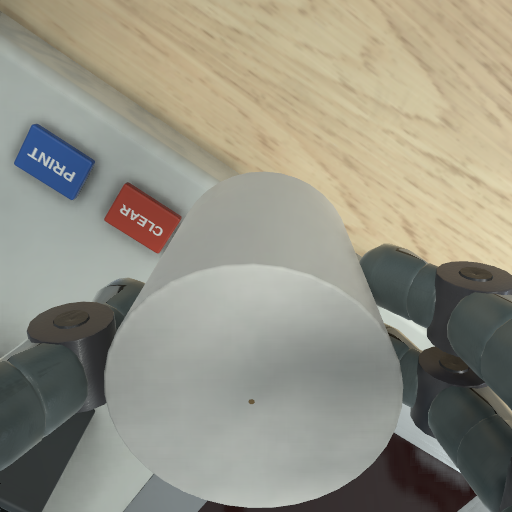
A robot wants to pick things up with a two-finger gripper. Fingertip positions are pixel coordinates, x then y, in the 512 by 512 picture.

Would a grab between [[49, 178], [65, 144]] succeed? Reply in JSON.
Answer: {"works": false, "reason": "too_narrow"}

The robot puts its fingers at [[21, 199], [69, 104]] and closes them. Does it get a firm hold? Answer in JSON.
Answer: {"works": true}

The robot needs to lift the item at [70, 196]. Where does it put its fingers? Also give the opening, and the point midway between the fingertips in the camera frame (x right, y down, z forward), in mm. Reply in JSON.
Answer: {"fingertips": [[38, 198], [76, 123]], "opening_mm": 49, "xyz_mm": [-108, -51, 254]}

